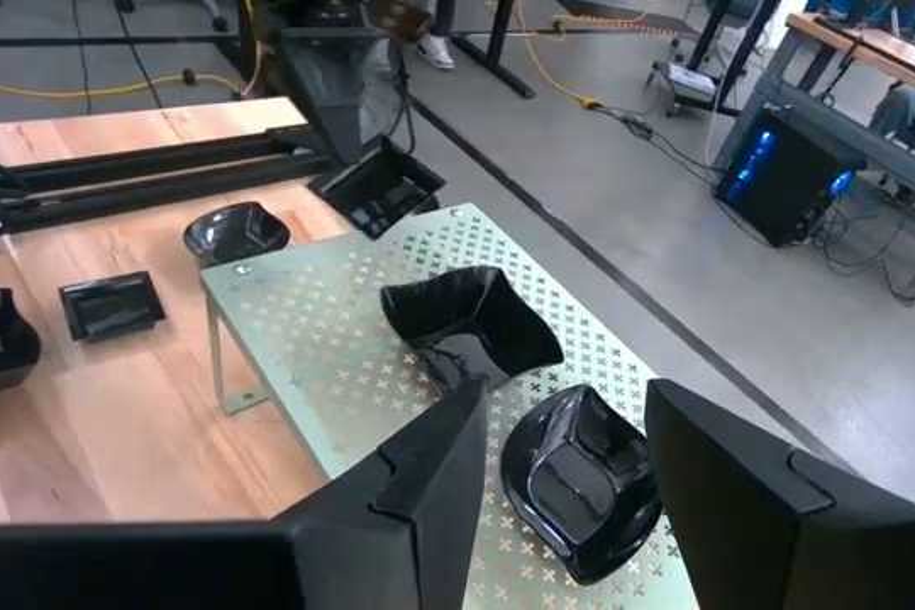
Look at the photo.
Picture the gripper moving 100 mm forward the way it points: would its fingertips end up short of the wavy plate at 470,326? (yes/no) Yes
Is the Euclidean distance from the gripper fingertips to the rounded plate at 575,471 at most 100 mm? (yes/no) No
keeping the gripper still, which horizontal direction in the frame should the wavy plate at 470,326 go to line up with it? right
